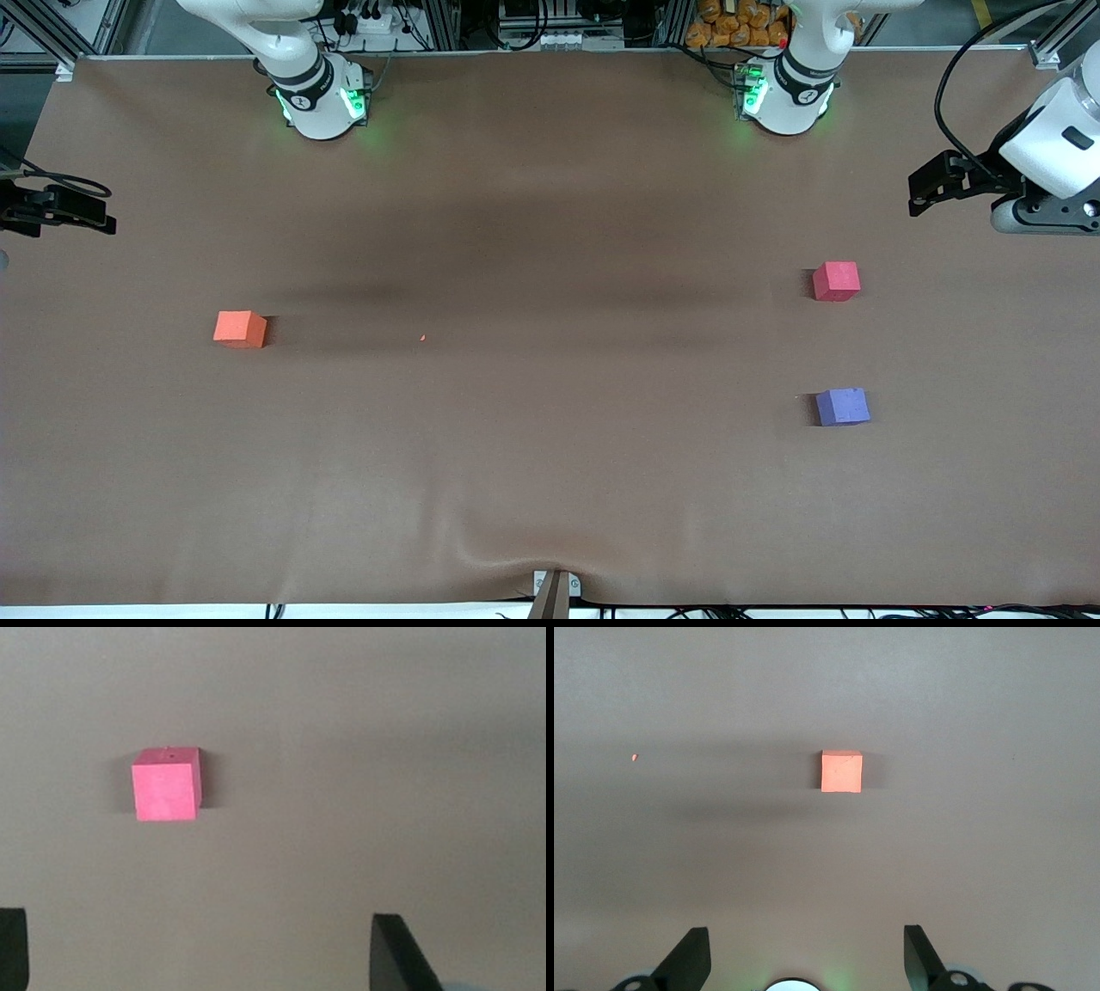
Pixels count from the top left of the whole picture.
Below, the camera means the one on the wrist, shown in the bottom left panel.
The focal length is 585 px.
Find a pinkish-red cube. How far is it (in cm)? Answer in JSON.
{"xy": [167, 784], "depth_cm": 57.6}
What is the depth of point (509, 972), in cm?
66.9
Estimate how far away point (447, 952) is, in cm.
66.8
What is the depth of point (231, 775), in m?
0.632
